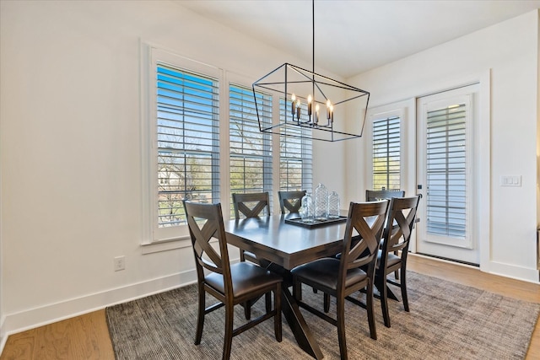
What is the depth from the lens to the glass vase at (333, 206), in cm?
242.6
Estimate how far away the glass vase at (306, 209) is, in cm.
228.5
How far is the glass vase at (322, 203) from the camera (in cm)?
233.2
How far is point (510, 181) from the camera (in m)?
2.857
